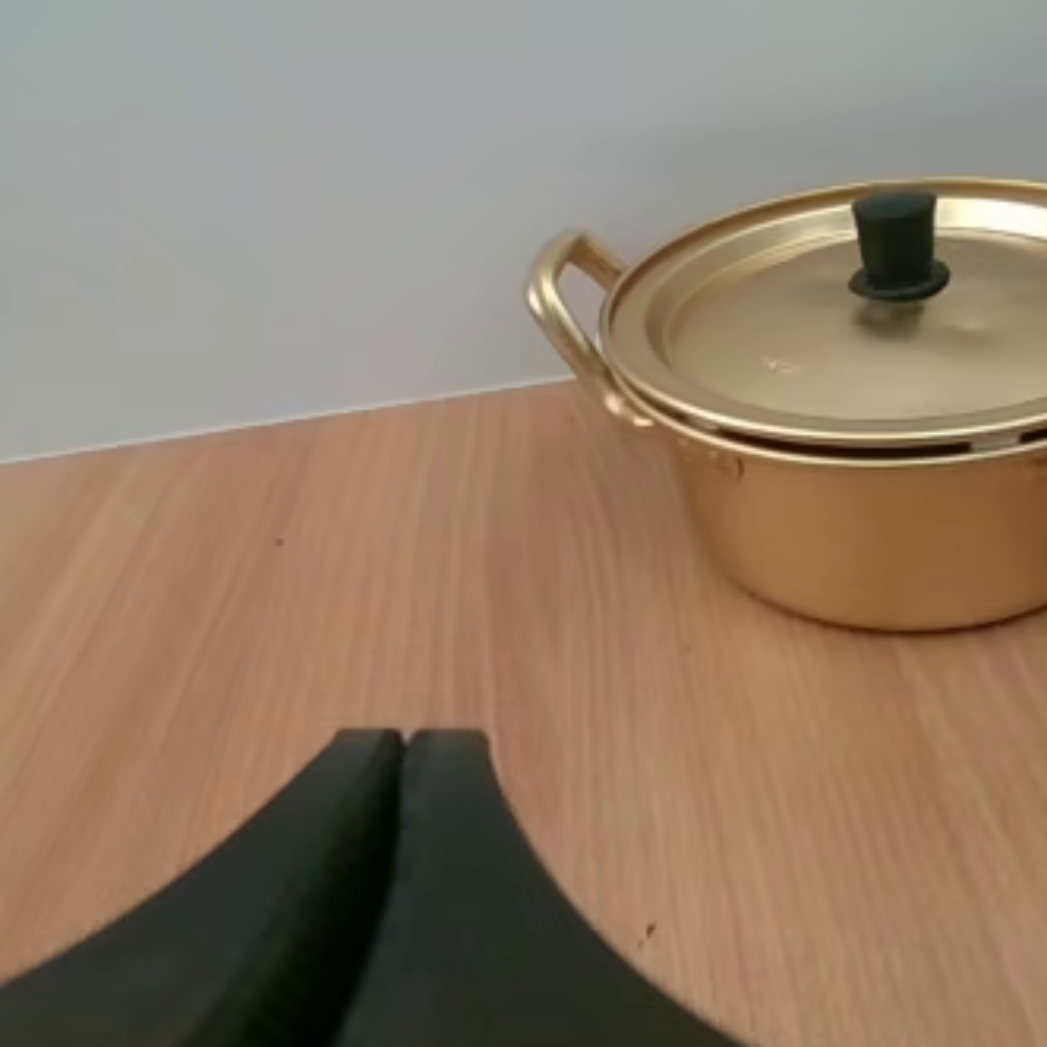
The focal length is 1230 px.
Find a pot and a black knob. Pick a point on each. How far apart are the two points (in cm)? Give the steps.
Pot: at (909, 443), depth ≈ 28.0 cm
Black knob: at (894, 222), depth ≈ 32.4 cm
Gap in the image plane ≈ 6.0 cm
Depth gap = 32.4 − 28.0 = 4.4 cm
Straight-line distance = √(gap in the image plane² + depth gap²) = √(6.0² + 4.4²) = 7.4 cm
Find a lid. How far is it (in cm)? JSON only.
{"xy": [1001, 310], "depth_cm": 31.9}
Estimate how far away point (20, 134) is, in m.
0.449
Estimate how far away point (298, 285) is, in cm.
48.0
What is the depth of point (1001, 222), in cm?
37.3
